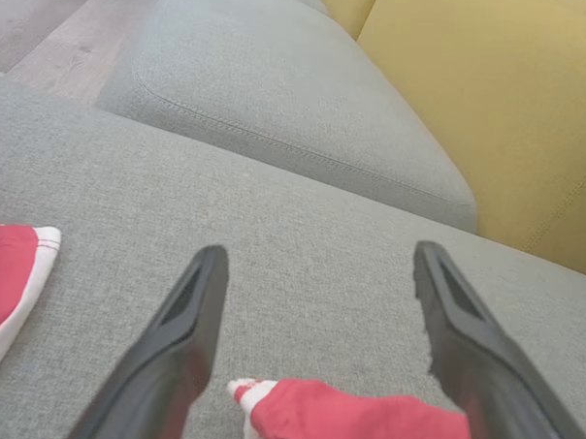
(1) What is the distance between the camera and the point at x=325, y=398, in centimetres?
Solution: 19.0
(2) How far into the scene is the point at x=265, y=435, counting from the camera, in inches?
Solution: 6.4
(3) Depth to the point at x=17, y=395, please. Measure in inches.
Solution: 6.9
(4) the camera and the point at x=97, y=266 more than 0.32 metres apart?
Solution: No.
